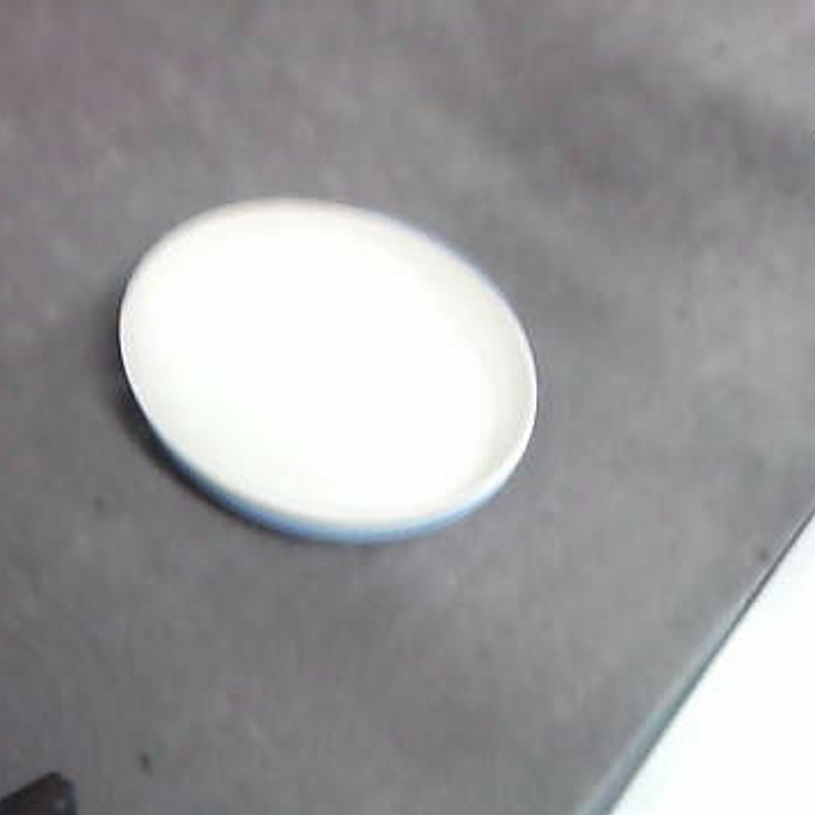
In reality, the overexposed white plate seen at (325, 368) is 201 millimetres wide.
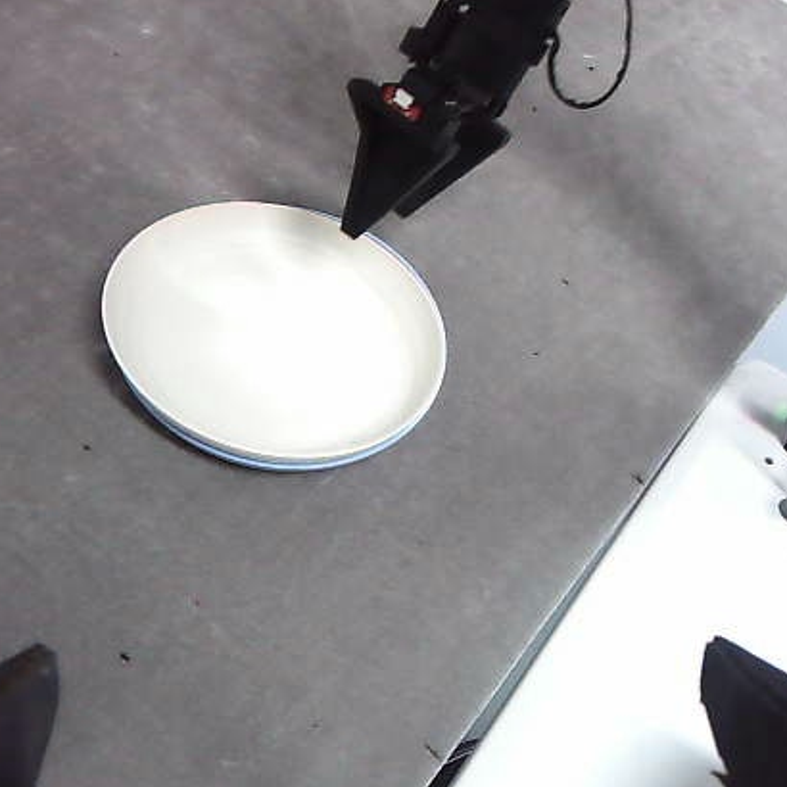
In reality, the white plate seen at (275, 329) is 200 millimetres wide.
